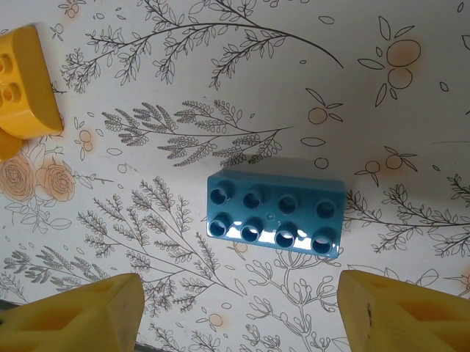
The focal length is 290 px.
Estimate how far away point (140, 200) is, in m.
0.176
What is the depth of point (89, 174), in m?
0.184
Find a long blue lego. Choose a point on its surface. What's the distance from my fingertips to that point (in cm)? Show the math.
Where the fingertips would meet: pixel (240, 284), depth ≈ 9.3 cm
Long blue lego: pixel (294, 214), depth ≈ 12.8 cm
Ahead = object depth - fingertip depth = 12.8 - 9.3 = 3.5 cm
Right of the fingertips ≈ 2.5 cm
Down from the fingertips ≈ -1.8 cm
Total distance = sqrt(ahead^2 + right^2 + down^2) = sqrt(3.5^2 + 2.5^2 + (-1.8)^2) = 4.7 cm
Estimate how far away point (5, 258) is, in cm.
22.9
